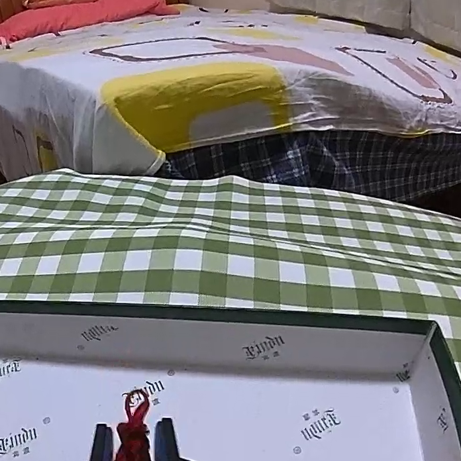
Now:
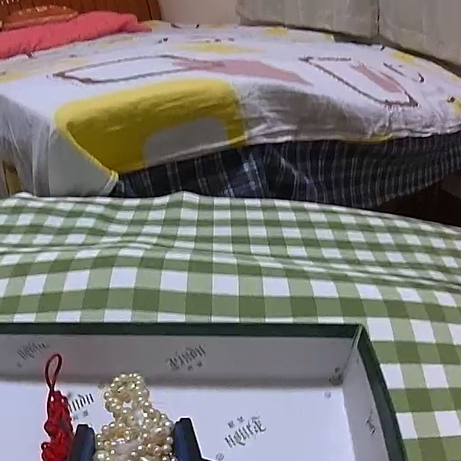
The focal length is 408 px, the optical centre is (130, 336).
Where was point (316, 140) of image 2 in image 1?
[356, 130]
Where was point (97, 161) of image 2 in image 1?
[144, 139]
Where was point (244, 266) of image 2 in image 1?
[308, 254]
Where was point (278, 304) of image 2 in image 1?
[344, 295]
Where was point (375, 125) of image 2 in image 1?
[413, 119]
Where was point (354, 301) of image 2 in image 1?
[415, 296]
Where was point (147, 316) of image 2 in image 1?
[215, 300]
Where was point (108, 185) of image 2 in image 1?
[155, 164]
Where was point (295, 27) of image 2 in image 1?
[326, 16]
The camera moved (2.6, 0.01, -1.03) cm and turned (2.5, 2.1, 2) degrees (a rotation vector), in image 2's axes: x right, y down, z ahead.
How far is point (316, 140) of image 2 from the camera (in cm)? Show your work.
Match in image 1: (356, 130)
Lens distortion: too large to triangulate
Depth ≈ 48.5 cm
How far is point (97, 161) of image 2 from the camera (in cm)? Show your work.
Match in image 1: (144, 139)
Lens distortion: too large to triangulate
Depth ≈ 37.3 cm
